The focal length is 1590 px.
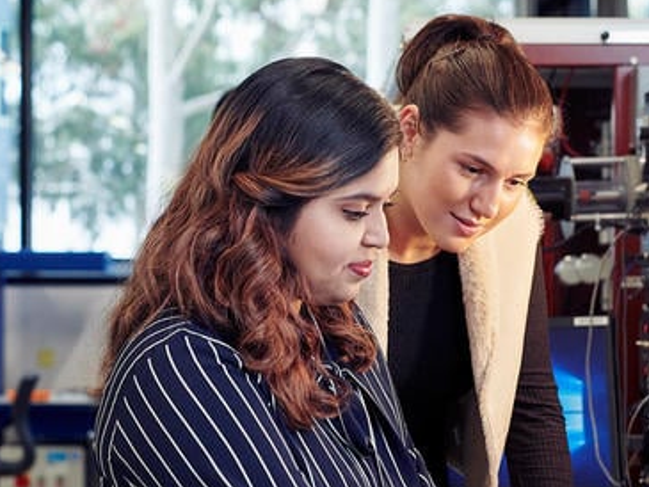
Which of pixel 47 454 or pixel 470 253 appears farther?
pixel 47 454

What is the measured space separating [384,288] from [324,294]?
62 centimetres

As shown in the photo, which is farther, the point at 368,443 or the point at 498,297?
the point at 498,297

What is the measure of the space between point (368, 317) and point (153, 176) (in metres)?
6.92

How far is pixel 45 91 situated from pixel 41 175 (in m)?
0.47

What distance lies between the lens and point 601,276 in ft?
12.2

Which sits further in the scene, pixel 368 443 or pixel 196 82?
pixel 196 82

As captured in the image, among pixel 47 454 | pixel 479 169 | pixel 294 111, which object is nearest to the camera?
pixel 294 111

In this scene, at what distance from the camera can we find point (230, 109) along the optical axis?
1545 mm

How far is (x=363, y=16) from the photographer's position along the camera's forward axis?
29.4ft

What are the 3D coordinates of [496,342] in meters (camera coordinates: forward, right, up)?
(2.22, 0.24, -0.14)

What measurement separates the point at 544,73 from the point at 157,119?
5165mm

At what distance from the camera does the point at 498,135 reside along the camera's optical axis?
80.3 inches

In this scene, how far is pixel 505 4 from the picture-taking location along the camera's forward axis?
8943 millimetres

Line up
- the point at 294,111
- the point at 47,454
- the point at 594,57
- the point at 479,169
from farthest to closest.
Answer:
1. the point at 47,454
2. the point at 594,57
3. the point at 479,169
4. the point at 294,111

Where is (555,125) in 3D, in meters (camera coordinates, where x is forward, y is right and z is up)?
(2.24, 0.32, 0.17)

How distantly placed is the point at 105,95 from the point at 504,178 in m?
7.04

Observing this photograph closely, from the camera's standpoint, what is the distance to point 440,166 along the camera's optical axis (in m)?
2.07

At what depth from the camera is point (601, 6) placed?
760cm

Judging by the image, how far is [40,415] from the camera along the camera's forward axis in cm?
807

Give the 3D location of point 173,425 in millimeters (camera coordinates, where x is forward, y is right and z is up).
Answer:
(1415, -135, -162)

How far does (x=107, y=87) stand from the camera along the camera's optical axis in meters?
8.91

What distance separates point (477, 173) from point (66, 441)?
618 cm
